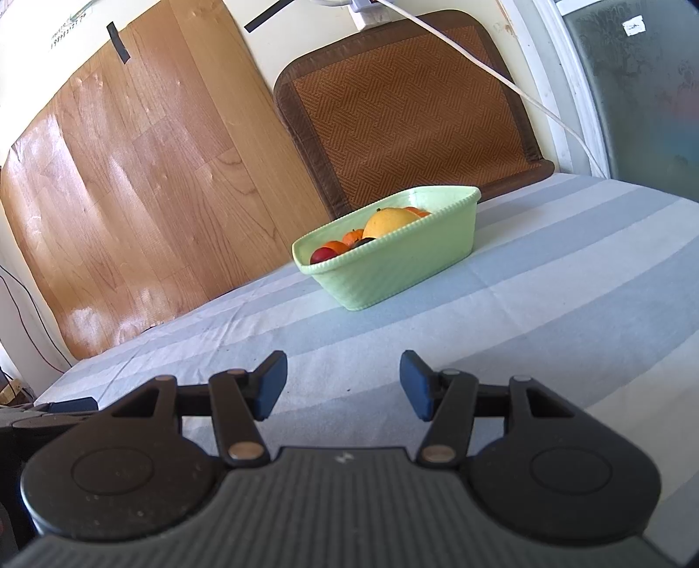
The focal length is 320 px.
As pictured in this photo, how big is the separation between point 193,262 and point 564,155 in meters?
0.712

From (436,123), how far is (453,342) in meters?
0.400

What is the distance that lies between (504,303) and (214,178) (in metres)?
0.486

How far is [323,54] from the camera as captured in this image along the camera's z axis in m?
0.407

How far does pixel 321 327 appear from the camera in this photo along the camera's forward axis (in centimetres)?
27.8

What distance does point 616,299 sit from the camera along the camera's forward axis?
14.2 centimetres

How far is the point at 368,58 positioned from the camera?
1.337 feet

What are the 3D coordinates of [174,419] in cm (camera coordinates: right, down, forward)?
(-4.0, 3.3, 6.6)

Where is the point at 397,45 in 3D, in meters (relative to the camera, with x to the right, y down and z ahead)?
(0.086, -0.360, 0.399)

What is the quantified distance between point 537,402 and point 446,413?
28 mm

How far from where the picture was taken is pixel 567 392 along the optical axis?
0.379 ft

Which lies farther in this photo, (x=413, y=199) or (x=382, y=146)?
(x=382, y=146)

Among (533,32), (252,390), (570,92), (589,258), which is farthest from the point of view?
(570,92)

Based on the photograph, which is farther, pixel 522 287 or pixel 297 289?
pixel 297 289

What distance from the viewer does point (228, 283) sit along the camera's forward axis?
0.575 meters

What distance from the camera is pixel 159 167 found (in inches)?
19.51

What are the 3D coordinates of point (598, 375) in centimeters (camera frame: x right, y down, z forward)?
(12.0, 4.4, 11.2)

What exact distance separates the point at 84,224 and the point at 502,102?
0.843 meters

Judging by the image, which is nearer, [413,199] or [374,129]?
[413,199]

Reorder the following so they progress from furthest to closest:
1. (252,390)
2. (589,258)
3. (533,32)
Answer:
1. (533,32)
2. (589,258)
3. (252,390)

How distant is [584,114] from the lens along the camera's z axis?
354mm

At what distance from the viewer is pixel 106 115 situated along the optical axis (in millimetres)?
445

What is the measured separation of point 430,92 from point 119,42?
1.940 feet
